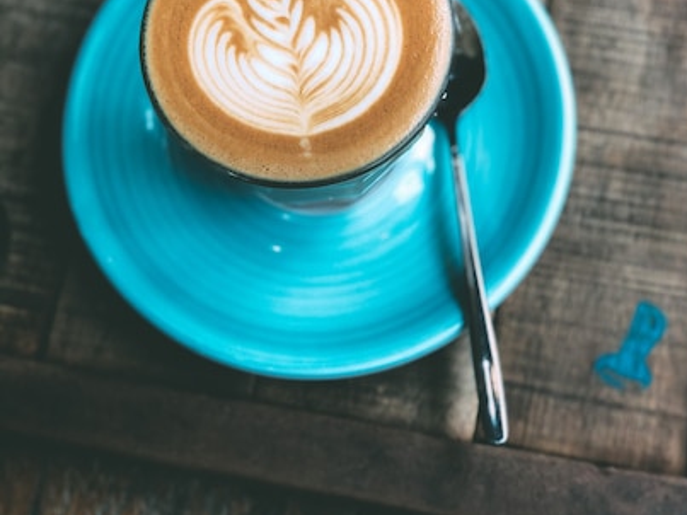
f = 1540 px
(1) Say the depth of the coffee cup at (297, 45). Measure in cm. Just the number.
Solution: 42.2
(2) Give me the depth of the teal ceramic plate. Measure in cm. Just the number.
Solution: 45.2
